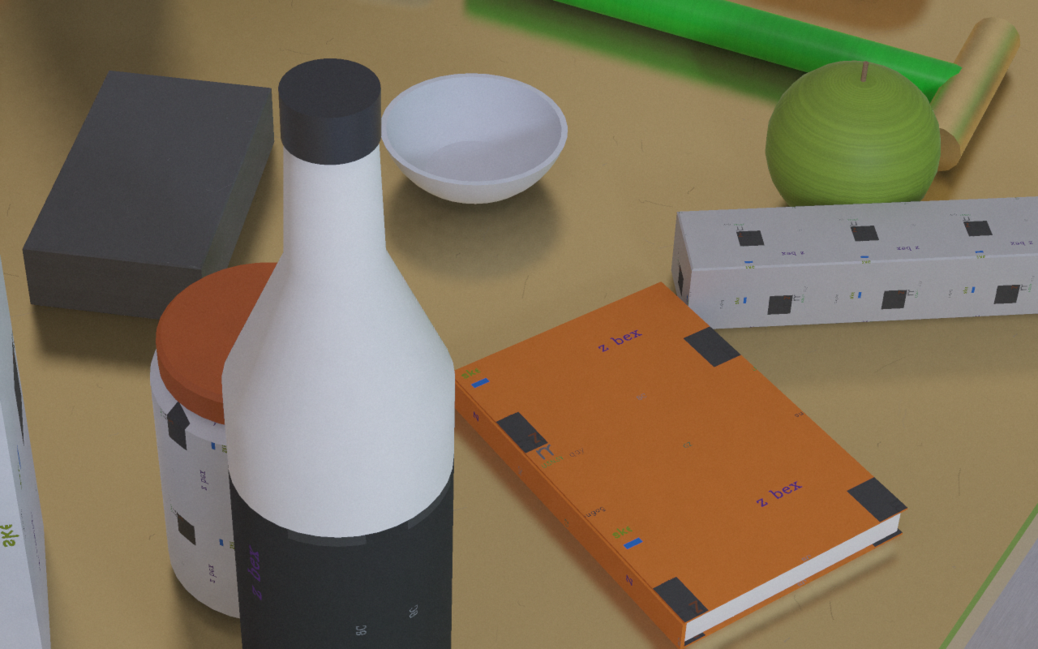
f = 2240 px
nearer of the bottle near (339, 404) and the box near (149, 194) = The bottle.
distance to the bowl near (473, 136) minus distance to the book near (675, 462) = 19 cm.
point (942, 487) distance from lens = 96 cm.
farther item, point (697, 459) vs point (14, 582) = Point (697, 459).
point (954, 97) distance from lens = 113 cm.
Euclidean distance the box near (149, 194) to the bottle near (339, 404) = 37 cm.
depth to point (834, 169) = 104 cm.
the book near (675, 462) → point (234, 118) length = 29 cm.
